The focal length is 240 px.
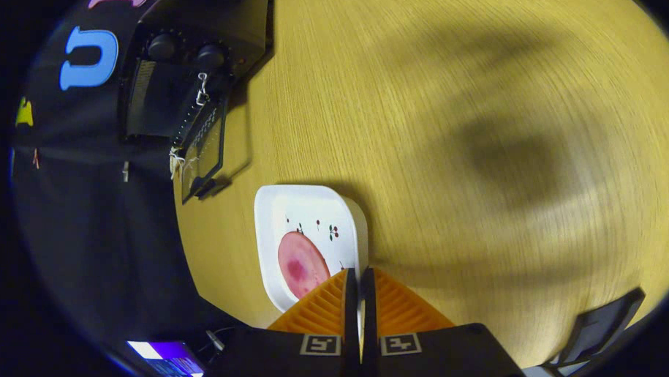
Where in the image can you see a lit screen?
[170,358]

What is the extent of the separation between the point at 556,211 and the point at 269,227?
247 mm

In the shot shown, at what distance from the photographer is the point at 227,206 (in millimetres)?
341

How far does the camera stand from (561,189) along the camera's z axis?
91 mm

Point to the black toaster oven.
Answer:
(196, 41)

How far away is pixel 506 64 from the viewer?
0.099m

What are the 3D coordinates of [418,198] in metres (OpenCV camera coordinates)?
(0.056, 0.008, 0.153)

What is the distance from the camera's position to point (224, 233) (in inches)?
14.50

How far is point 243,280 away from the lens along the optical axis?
0.359 m

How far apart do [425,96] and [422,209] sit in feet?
0.287

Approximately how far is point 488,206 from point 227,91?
0.318 meters

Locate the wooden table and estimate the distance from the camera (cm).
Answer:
(474, 84), 11.6 cm

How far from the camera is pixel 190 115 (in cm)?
33.2

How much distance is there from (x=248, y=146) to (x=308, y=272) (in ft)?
0.602

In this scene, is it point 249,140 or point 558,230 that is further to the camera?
point 249,140

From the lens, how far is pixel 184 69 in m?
0.220

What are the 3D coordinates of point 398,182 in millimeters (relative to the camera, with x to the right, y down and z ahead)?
(44, -4, 161)

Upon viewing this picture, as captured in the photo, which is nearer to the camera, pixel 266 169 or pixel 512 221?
pixel 512 221

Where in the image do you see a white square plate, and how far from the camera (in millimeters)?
(310, 209), 200 millimeters

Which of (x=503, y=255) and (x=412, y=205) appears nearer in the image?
(x=503, y=255)

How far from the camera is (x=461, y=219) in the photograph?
135 mm
